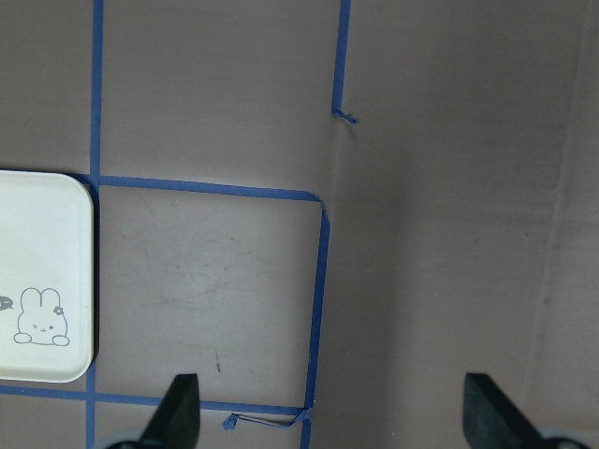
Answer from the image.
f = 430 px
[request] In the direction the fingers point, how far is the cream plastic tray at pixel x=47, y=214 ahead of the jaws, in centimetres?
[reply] 29.2 centimetres.
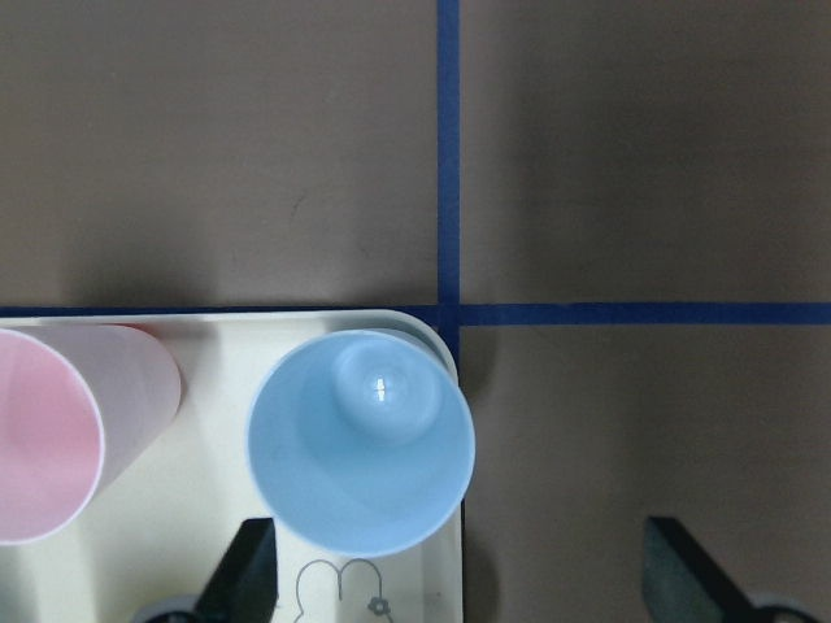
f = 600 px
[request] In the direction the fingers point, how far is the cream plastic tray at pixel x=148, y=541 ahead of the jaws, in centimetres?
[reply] 7.9 centimetres.
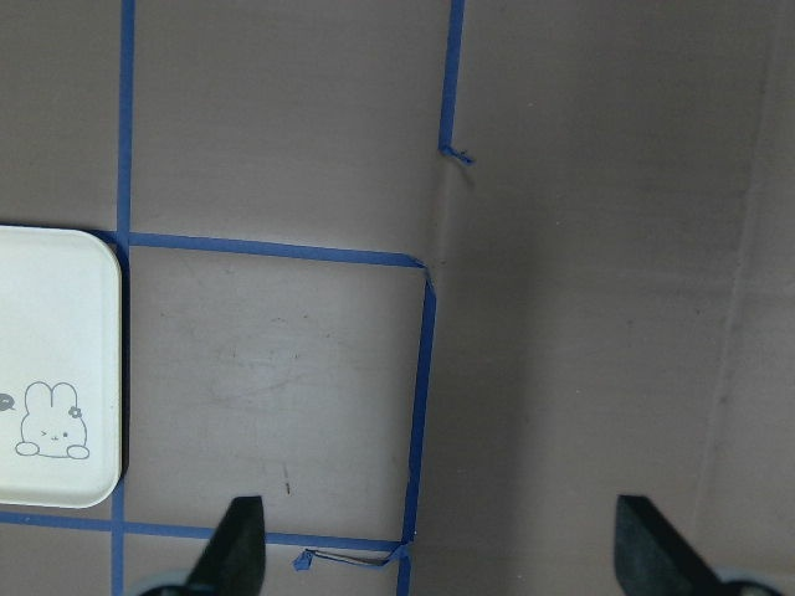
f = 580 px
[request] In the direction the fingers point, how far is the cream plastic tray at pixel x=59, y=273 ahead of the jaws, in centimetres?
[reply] 29.1 centimetres.
